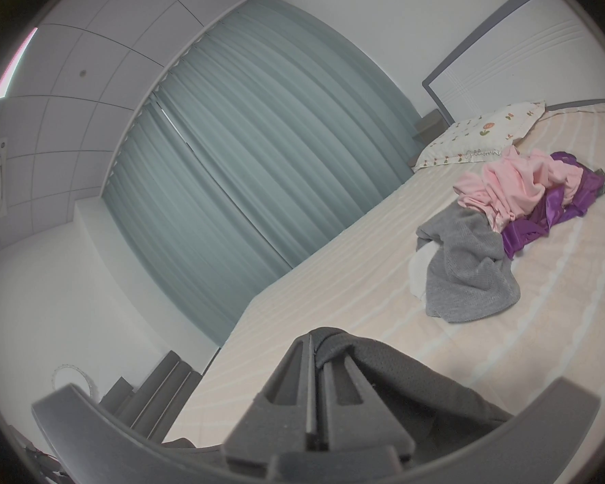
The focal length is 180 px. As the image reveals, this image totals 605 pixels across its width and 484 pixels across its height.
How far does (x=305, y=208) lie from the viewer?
1.423 m

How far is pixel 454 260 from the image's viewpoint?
0.654ft

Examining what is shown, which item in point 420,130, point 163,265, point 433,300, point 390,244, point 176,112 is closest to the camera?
point 433,300

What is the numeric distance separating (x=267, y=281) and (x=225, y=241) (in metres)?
0.548

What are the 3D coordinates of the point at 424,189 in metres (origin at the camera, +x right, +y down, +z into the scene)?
(0.537, -0.236, 0.664)

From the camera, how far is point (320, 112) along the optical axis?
1197 millimetres

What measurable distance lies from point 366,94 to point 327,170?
0.738 metres

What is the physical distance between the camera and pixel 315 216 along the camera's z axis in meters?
1.431

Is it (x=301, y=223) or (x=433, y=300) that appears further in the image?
(x=301, y=223)

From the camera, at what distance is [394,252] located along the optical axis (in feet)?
1.545

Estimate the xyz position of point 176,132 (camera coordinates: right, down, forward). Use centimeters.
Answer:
(-125.1, -107.3, 135.6)

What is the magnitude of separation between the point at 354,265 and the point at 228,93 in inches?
68.04

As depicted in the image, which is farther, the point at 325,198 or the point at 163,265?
the point at 163,265

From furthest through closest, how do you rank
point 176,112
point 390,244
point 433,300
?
point 176,112 → point 390,244 → point 433,300

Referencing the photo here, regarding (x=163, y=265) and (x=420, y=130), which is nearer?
(x=420, y=130)

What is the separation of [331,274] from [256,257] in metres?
1.071

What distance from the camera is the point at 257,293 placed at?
1711mm

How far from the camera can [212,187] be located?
4.818 feet

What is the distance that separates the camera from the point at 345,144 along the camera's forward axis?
1245mm

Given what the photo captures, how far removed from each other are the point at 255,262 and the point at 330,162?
42.66 inches

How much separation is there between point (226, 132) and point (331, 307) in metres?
1.587

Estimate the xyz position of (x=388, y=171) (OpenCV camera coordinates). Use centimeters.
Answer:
(67.9, -56.2, 125.8)

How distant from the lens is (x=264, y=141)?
1.310 m
